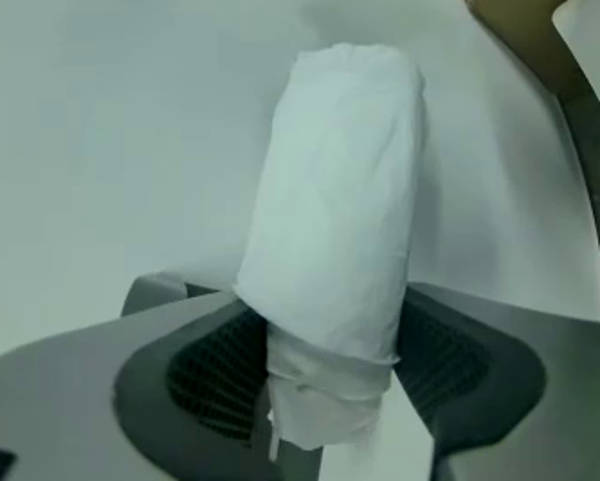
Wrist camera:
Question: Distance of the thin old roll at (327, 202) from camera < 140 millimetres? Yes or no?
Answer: Yes

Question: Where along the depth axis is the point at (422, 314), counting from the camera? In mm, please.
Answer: Somewhere near 79 millimetres.

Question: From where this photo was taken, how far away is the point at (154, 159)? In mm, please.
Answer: I'd estimate 174 millimetres.

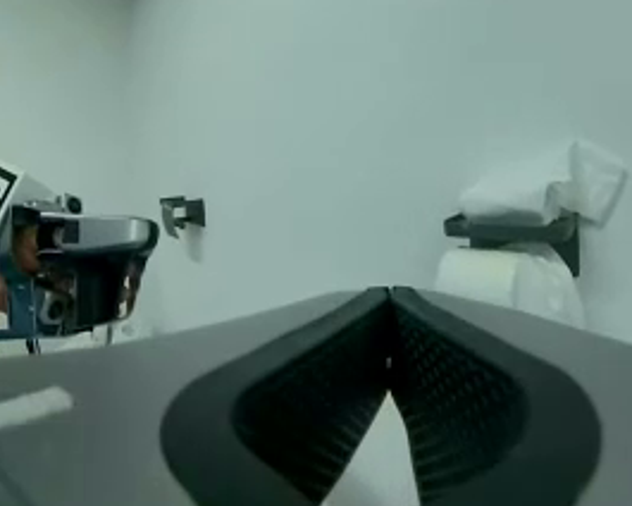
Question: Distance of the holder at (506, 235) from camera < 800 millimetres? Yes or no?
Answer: Yes

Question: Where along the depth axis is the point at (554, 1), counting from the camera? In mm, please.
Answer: Somewhere near 345 millimetres.

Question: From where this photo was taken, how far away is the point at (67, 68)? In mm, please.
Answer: I'd estimate 1735 millimetres.

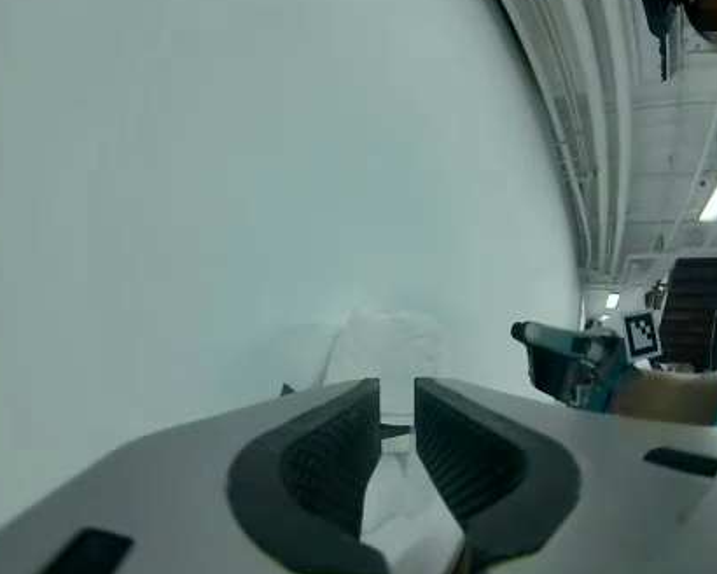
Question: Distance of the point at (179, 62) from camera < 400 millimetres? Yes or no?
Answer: Yes

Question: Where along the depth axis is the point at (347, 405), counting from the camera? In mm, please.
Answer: Somewhere near 92 millimetres.

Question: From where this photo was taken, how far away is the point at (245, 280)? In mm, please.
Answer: I'd estimate 245 millimetres.

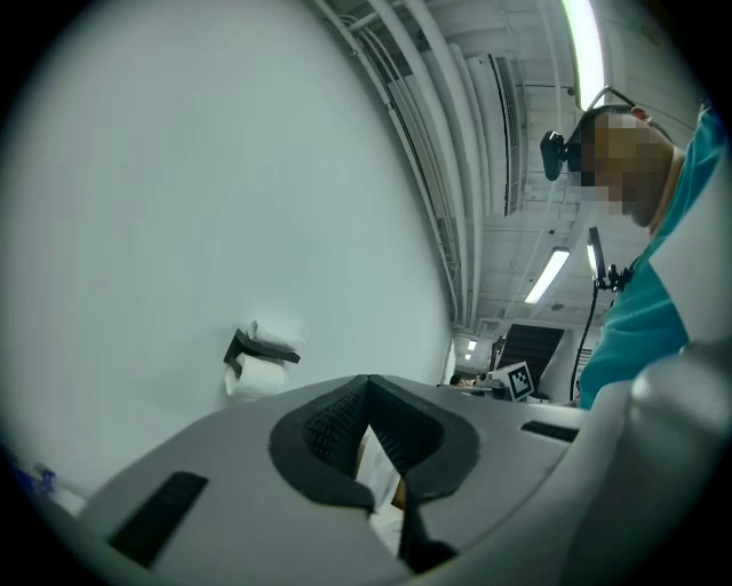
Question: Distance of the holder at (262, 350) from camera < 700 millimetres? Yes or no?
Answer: Yes

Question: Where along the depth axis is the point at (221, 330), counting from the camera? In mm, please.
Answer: Somewhere near 351 millimetres.

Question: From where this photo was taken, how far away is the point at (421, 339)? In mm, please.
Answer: I'd estimate 1776 millimetres.

